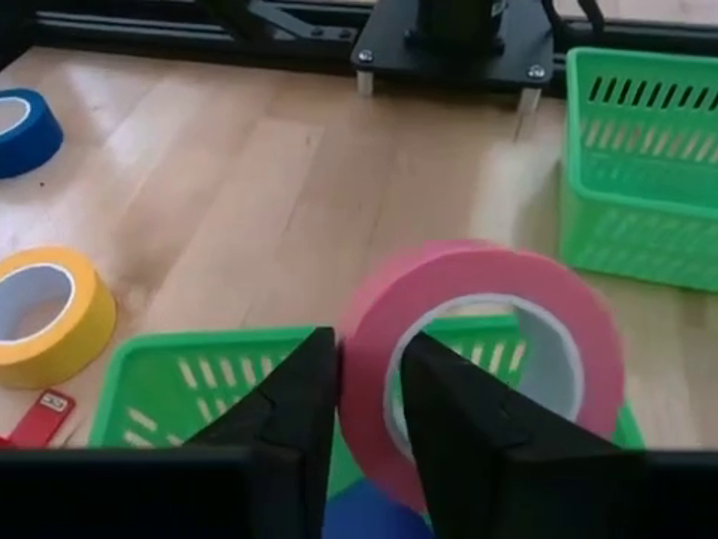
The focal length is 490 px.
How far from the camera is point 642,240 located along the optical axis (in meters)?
0.209

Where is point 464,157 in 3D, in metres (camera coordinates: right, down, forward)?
(0.062, -0.066, 0.291)

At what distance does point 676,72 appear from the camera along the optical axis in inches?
9.89

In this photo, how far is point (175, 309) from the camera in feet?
0.743

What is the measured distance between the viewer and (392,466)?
0.349 ft

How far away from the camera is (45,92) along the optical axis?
34.6 centimetres

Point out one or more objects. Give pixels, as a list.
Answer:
- pink tape roll [483, 361]

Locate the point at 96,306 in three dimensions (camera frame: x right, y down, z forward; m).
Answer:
(-0.115, 0.016, 0.205)

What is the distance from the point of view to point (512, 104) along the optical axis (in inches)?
12.76

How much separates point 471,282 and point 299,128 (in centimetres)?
23.8

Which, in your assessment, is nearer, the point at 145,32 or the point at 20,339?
the point at 20,339

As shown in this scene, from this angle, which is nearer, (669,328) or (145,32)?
(669,328)

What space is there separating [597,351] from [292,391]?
73mm

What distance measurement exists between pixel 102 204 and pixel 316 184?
12.5 centimetres

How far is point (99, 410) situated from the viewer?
136mm

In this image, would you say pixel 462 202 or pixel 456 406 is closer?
pixel 456 406

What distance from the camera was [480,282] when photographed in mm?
103

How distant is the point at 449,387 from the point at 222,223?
208mm
